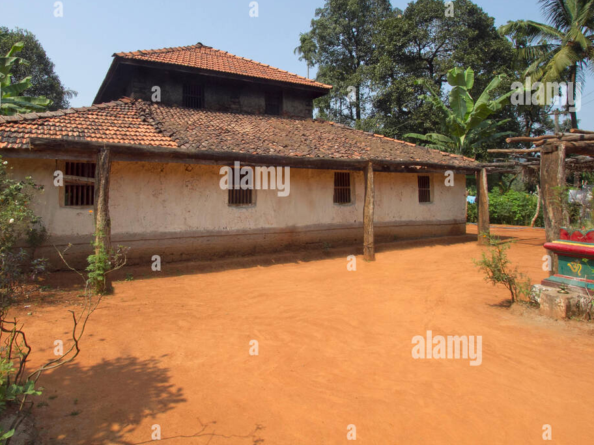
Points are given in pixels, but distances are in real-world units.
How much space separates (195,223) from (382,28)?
76.5 ft

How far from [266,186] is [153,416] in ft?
29.4

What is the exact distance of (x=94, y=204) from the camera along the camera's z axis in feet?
29.4

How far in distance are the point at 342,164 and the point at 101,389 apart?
32.3 feet

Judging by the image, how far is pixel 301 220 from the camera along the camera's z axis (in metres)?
12.9

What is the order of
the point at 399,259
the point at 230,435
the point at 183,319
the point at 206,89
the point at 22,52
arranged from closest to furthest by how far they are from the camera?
the point at 230,435
the point at 183,319
the point at 399,259
the point at 206,89
the point at 22,52

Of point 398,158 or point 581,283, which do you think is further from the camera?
point 398,158

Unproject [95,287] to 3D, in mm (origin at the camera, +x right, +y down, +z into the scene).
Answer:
(-4026, 1290, 7500)

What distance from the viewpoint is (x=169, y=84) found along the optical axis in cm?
1430

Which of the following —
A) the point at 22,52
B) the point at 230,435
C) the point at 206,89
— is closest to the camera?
the point at 230,435

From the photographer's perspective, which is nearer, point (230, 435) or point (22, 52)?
point (230, 435)

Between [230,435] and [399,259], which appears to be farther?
[399,259]

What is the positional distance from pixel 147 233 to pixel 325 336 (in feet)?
19.7

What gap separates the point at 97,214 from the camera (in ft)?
25.9

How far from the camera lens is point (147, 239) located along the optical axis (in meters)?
9.90

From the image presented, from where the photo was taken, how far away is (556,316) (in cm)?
667

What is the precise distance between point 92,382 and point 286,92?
1536 centimetres

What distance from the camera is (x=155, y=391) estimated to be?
4.10 metres

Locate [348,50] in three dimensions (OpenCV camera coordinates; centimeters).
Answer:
(391, -1345, 3086)

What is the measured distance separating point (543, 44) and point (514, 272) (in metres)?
18.4

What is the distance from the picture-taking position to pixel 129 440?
3217mm

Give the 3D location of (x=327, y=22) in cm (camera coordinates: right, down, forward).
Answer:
(222, -1538, 3013)

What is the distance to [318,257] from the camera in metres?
12.6
